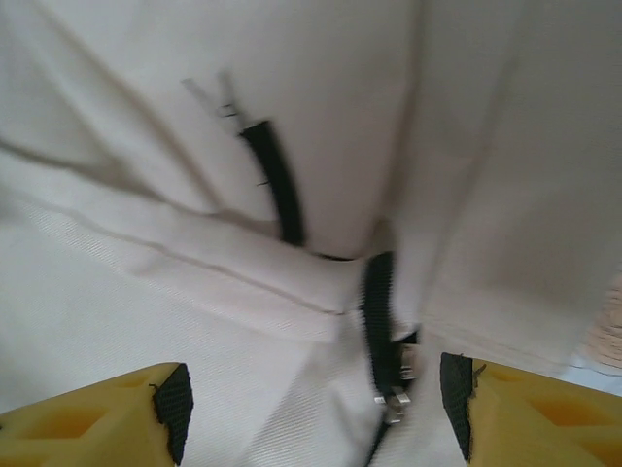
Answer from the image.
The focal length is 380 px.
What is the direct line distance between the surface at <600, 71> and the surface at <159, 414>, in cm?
16.1 cm
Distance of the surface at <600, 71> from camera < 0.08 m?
Nope
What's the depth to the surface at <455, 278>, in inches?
5.4 in
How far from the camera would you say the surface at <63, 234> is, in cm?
17.6 cm
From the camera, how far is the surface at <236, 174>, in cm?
14.0 cm
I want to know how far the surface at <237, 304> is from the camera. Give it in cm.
14.5 cm
